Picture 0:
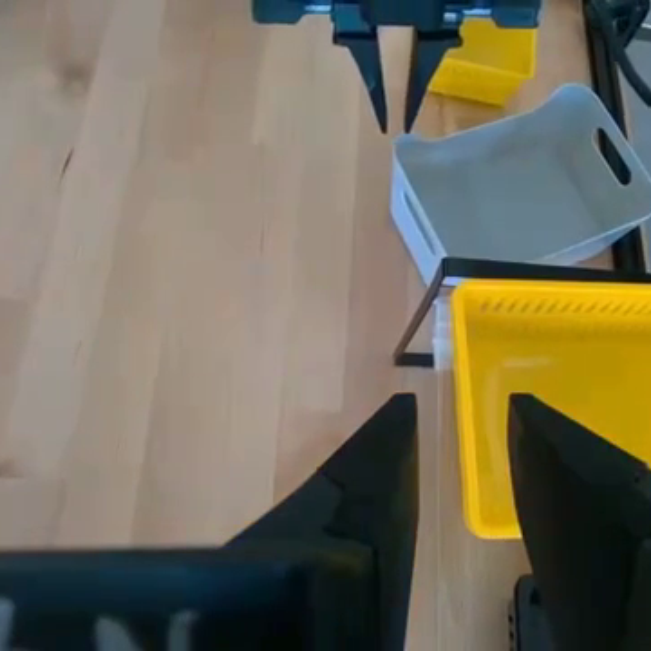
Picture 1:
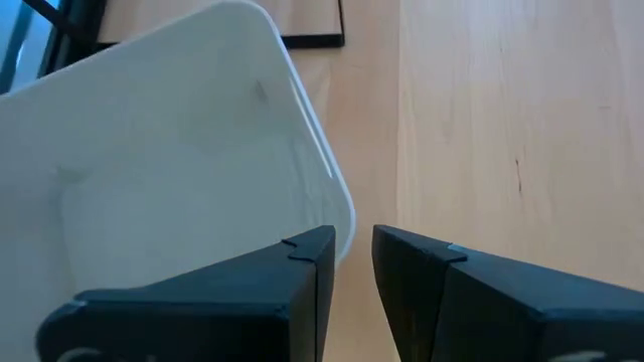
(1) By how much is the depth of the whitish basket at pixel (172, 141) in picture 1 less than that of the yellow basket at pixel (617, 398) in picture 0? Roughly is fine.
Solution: 9 centimeters.
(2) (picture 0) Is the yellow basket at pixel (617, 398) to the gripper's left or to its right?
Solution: Right.
